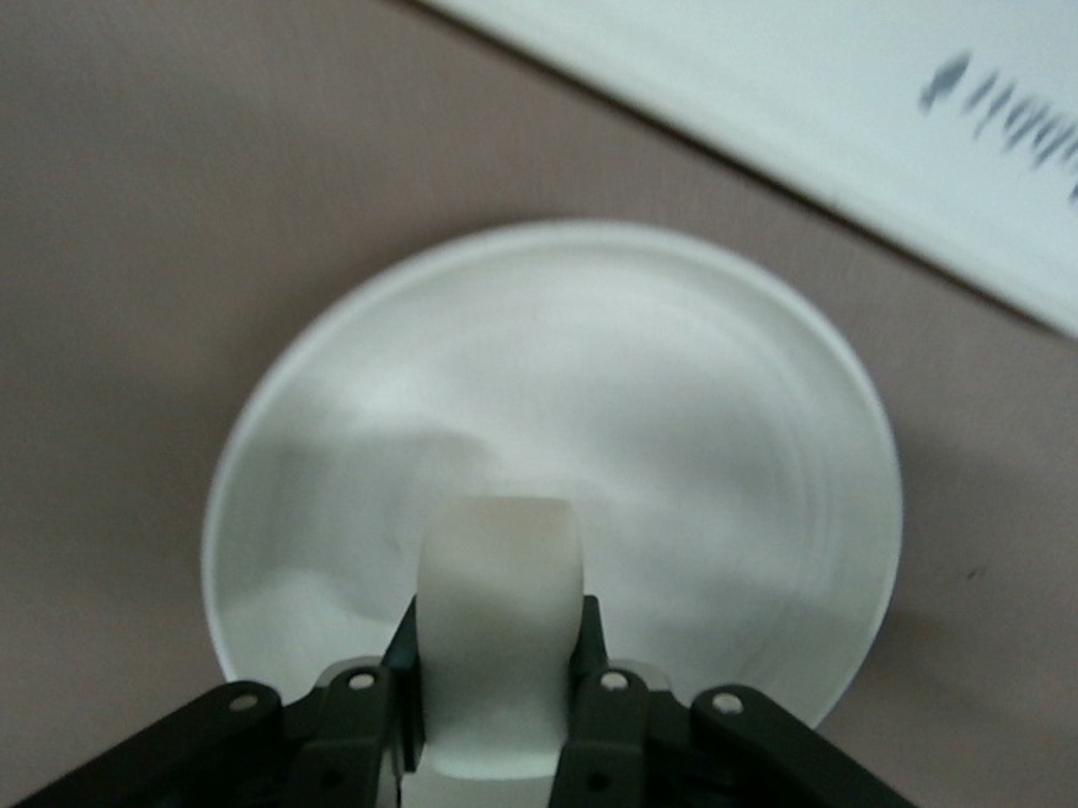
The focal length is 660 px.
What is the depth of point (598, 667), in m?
0.125
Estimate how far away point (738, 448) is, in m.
0.197
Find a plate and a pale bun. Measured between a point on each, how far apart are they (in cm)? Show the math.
Plate: at (676, 388), depth ~ 18.9 cm
Pale bun: at (499, 583), depth ~ 12.6 cm
Offset across the image ~ 6.2 cm
Depth offset = 18.9 - 12.6 = 6.3 cm
Straight-line distance = sqrt(offset across the image**2 + depth offset**2) = sqrt(6.2**2 + 6.3**2) = 8.8 cm
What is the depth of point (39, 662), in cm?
19.2
